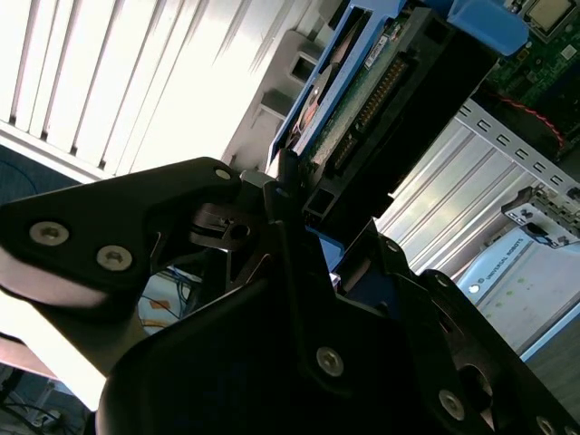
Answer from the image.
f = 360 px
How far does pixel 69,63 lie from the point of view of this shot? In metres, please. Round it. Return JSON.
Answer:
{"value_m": 0.43}
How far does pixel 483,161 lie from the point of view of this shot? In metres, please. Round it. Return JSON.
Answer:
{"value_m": 0.48}
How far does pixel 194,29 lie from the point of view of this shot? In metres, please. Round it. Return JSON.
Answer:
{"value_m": 0.40}
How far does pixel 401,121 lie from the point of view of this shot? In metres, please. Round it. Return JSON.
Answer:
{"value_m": 0.11}
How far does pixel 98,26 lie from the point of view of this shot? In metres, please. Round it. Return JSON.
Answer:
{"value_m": 0.40}
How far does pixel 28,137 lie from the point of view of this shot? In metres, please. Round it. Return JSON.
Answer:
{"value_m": 0.48}
